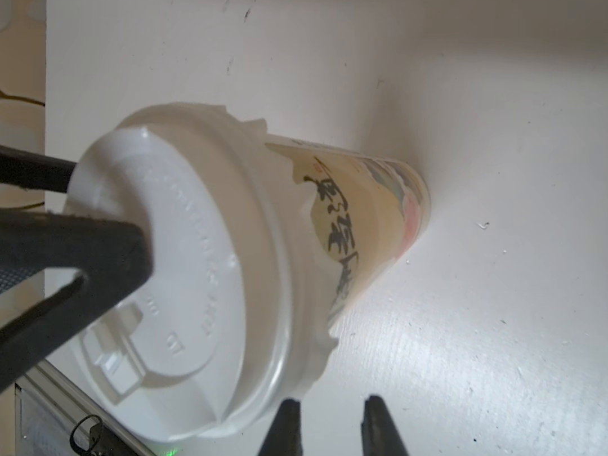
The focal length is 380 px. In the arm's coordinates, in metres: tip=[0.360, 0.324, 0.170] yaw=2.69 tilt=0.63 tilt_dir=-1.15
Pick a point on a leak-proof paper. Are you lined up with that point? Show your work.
Leak-proof paper: at (314, 331)
Spot straight below the gripper: (453, 275)
Offset right in the image ≈ -0.007 m
Offset up in the image ≈ 0.018 m, ignoring height (the point only appears below the landing spot because of the viewpoint)
Image right, in the arm's axes = (cos(yaw), sin(yaw)) = (cos(2.69), sin(2.69)) = (-0.900, 0.436)
Image up, in the arm's axes = (-sin(yaw), cos(yaw)) = (-0.436, -0.900)
Move = offset right * image right + offset up * image up = -0.007 * (-0.900, 0.436) + 0.018 * (-0.436, -0.900) = (-0.002, -0.019) m
Target = tip + move = (0.360, 0.324) + (-0.002, -0.019) = (0.358, 0.305) m
Distance to move = sqrt((-0.002)^2 + (-0.019)^2) = 0.019 m
Lined up (within 0.02 m)? 0.019 < 0.02, so yes
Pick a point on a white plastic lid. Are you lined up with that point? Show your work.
White plastic lid: at (185, 255)
Spot straight below the gripper: (453, 275)
Offset right in the image ≈ -0.038 m
Offset up in the image ≈ 0.037 m
Image right, in the arm's axes = (cos(yaw), sin(yaw)) = (cos(2.69), sin(2.69)) = (-0.900, 0.436)
Image up, in the arm's axes = (-sin(yaw), cos(yaw)) = (-0.436, -0.900)
Move = offset right * image right + offset up * image up = -0.038 * (-0.900, 0.436) + 0.037 * (-0.436, -0.900) = (0.018, -0.050) m
Target = tip + move = (0.360, 0.324) + (0.018, -0.050) = (0.378, 0.274) m
Distance to move = sqrt(0.018^2 + (-0.050)^2) = 0.053 m
Lined up (within 0.02 m)? 0.053 >= 0.02, so no
